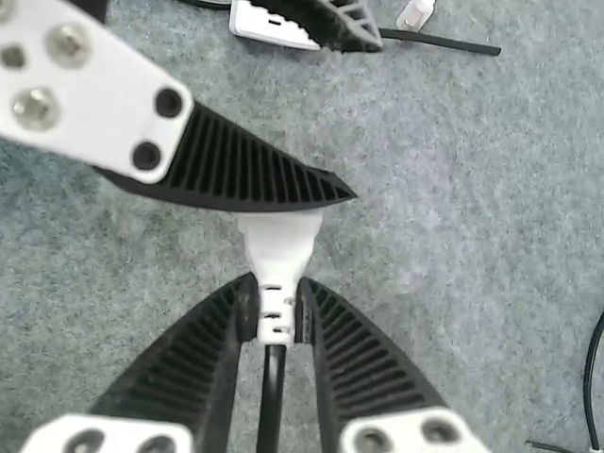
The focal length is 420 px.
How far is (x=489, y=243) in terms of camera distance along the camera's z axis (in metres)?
0.29

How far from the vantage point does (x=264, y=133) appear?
0.794ft

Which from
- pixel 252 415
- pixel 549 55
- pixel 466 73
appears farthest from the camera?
pixel 549 55

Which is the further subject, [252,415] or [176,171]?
[252,415]

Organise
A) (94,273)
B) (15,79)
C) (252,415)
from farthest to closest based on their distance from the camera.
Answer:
(252,415) → (94,273) → (15,79)

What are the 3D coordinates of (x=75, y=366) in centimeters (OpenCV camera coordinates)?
(-11.0, 6.5, 19.9)

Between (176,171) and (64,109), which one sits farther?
(176,171)

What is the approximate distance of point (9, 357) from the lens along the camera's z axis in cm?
19.1

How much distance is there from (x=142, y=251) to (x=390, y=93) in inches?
7.01

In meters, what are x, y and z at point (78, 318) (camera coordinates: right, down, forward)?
(-0.110, 0.043, 0.202)

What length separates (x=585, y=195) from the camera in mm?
332

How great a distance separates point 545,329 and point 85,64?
32.5 centimetres

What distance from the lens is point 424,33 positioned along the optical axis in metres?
0.29

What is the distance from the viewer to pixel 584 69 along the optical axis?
348 millimetres

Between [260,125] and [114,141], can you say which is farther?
[260,125]

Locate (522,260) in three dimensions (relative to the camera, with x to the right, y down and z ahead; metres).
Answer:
(0.149, 0.024, 0.302)

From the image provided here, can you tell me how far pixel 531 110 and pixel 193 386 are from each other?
32.4cm

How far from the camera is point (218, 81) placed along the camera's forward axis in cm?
23.5

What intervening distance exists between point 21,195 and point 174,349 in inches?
6.01

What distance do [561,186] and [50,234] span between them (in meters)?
0.34

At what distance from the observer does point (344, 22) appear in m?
0.12

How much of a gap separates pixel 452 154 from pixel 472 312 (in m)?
0.11

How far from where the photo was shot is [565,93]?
0.34m
